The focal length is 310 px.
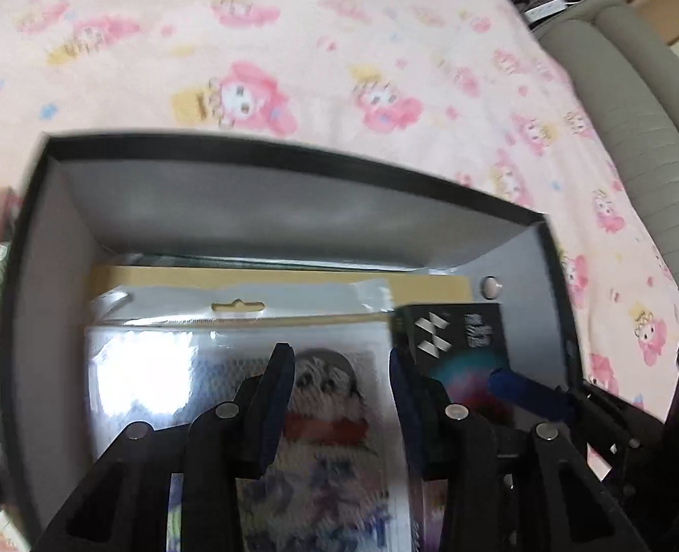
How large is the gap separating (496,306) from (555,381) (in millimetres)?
75

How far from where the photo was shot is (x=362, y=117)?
0.257 meters

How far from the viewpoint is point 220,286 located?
153mm

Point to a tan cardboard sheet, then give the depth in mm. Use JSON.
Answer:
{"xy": [432, 288], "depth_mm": 211}

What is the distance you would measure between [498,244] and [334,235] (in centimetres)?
13.4

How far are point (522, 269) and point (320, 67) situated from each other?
25.7 cm

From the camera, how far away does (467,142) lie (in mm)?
309

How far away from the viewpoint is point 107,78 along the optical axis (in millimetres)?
159

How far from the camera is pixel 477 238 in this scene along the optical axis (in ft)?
0.681

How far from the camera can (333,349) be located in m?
0.157

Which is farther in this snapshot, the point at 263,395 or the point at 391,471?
the point at 391,471

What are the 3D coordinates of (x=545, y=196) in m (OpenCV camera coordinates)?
(0.280, -0.108, 0.346)

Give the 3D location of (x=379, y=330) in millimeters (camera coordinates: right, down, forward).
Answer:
(23, 31, 174)

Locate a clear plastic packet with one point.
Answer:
(240, 349)

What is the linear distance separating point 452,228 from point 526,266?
0.076 meters

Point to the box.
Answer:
(53,268)

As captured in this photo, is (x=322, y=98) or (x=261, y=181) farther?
(x=322, y=98)

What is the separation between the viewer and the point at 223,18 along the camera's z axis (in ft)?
0.728

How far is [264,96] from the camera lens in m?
0.217

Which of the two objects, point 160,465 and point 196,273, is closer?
point 160,465
